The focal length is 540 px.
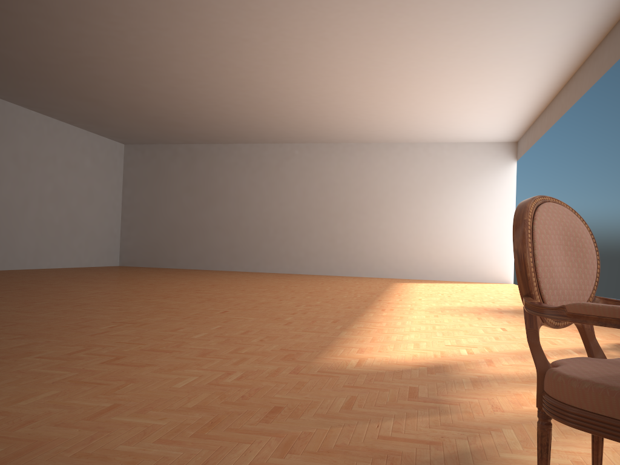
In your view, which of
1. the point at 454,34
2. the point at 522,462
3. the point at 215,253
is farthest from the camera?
the point at 215,253

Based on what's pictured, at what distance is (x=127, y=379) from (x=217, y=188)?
1442 centimetres

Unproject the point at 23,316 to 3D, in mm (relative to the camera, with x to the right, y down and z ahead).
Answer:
(-2727, 741, 5106)

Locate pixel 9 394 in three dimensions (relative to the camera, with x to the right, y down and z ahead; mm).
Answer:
(-1415, 733, 2532)

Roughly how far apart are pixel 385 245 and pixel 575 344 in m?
11.2

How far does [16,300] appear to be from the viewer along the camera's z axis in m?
6.46

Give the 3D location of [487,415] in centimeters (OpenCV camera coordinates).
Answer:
(82, 81, 248)

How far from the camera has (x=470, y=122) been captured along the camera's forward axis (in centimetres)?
1308

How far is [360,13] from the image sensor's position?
290 inches

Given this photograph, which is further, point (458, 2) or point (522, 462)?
point (458, 2)

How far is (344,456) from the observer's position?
1911 mm

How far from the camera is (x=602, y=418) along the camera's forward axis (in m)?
1.28

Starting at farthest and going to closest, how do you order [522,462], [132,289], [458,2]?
[132,289] → [458,2] → [522,462]

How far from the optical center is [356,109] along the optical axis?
12345 millimetres

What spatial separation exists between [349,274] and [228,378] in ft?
43.0

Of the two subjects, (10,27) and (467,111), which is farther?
(467,111)

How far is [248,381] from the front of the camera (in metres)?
2.95

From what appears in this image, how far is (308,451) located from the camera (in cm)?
194

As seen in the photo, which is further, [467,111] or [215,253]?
[215,253]

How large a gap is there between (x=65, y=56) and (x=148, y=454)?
9359mm

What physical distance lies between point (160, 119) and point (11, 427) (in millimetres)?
12800

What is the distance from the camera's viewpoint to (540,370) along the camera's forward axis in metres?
1.52

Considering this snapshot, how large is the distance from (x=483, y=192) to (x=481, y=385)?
514 inches
